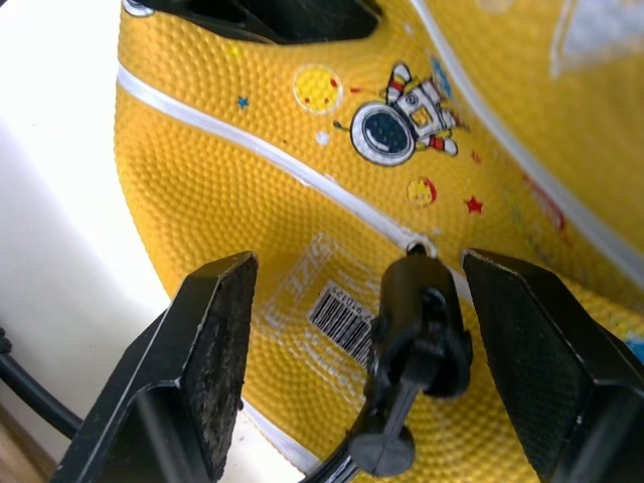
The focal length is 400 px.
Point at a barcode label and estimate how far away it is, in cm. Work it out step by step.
Pixel: (336, 314)
Endpoints: (334, 340), (363, 306)
Span in pixels = √((363 − 334)² + (340 − 306)²) = 45 px
True span ≈ 1.3 cm
Distance = focal length × true span / span in pixels = 400 × 1.3 / 45 = 11.6 cm
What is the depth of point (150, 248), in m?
0.115
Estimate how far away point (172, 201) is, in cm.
11.5
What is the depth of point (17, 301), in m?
0.177
